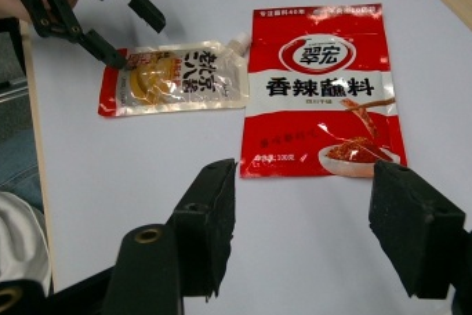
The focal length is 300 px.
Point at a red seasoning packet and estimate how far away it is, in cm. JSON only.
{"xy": [322, 127], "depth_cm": 28.8}
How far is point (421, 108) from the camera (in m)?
0.317
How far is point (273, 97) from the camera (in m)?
0.312
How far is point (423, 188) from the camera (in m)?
0.080
